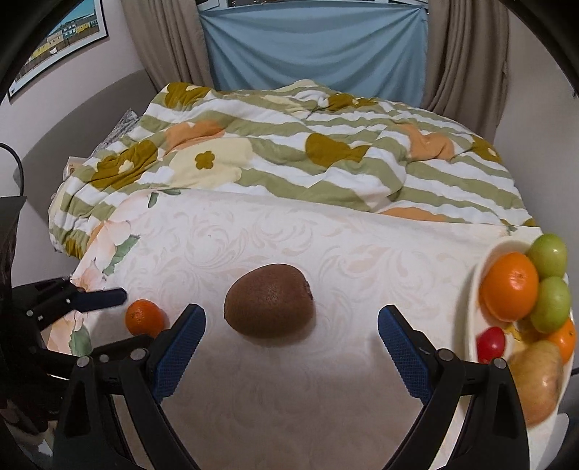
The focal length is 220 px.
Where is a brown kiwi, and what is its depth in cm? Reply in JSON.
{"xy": [270, 302], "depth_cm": 13.4}
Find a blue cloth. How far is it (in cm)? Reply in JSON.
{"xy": [278, 56], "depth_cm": 95.1}
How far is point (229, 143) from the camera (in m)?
0.594
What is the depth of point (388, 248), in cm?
18.9
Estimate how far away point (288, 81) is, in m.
1.086
